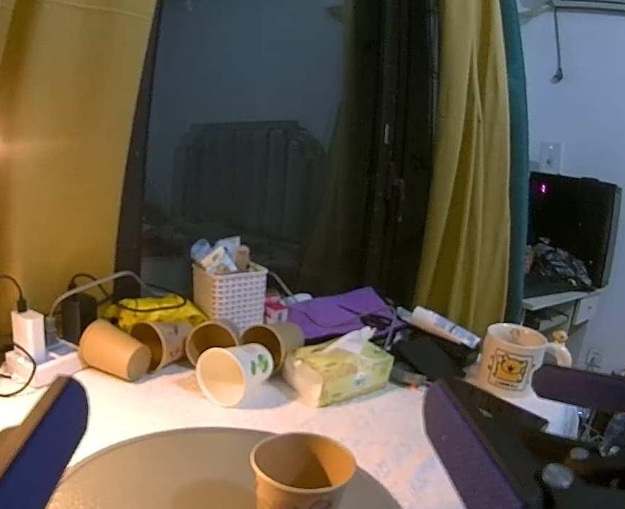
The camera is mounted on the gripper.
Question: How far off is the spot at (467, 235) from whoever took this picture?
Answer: approx. 123.1 centimeters

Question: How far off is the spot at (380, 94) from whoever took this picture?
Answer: approx. 125.1 centimeters

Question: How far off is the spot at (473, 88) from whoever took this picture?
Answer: approx. 119.8 centimeters

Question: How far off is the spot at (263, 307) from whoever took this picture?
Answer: approx. 73.0 centimeters

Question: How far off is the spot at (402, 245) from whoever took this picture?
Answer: approx. 131.9 centimeters

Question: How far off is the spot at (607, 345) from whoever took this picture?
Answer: approx. 174.3 centimeters

